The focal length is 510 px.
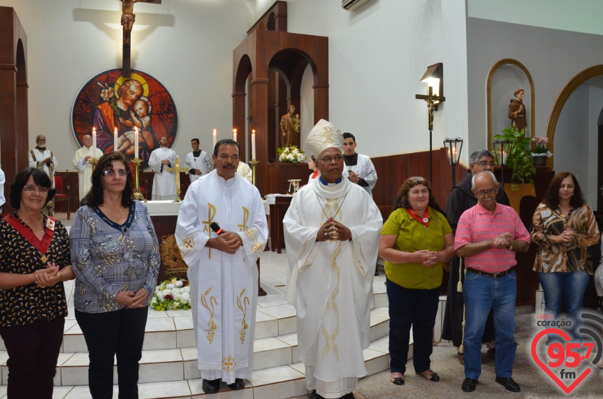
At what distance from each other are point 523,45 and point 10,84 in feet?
24.8

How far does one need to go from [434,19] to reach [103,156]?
503 cm

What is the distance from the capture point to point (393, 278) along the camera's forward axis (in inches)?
151

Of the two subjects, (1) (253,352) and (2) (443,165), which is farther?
(2) (443,165)

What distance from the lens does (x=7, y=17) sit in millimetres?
8058

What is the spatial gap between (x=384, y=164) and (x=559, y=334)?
385 cm

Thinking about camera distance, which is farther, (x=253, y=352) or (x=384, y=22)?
(x=384, y=22)

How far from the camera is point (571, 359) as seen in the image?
4.29 m

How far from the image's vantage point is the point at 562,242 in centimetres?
418

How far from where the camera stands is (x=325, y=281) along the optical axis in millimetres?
3473

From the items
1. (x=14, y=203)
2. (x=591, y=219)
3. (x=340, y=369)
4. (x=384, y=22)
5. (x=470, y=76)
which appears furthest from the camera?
(x=384, y=22)

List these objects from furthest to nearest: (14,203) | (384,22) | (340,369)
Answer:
(384,22)
(340,369)
(14,203)

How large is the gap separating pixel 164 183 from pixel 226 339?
25.0 ft

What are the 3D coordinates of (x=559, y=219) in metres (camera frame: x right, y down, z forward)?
(2.14, 0.16, 4.27)

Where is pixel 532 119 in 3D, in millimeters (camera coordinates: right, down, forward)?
(2871, -1001, 6390)

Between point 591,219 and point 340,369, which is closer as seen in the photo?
point 340,369

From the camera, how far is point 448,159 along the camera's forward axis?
613 centimetres

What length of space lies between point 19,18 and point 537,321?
41.0ft

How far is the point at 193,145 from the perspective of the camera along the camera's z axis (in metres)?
10.7

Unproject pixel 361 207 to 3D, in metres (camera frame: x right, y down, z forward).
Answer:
(0.42, 0.05, 3.62)

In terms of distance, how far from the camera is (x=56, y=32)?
39.8 feet

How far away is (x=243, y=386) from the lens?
11.8 feet

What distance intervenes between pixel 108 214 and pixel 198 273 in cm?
90
